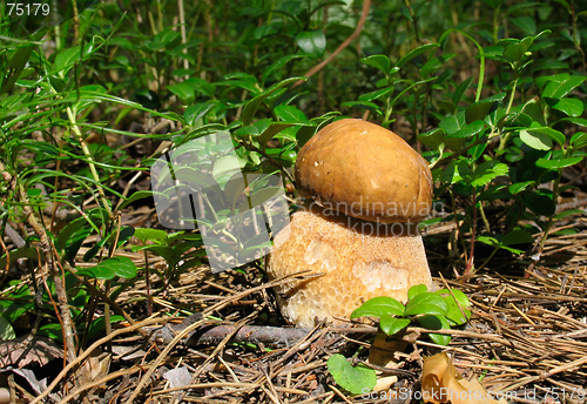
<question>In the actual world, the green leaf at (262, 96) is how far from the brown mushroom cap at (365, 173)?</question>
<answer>6.5 centimetres</answer>
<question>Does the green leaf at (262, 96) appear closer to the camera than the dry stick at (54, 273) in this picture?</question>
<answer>Nope</answer>
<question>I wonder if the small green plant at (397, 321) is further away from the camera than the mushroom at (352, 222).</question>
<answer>Nope</answer>
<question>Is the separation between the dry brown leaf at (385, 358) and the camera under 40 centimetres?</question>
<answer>Yep</answer>
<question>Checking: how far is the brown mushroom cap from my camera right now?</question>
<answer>24.3 centimetres</answer>
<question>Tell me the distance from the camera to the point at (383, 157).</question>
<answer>24.4 centimetres</answer>
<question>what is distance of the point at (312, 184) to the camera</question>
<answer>25.9 centimetres</answer>
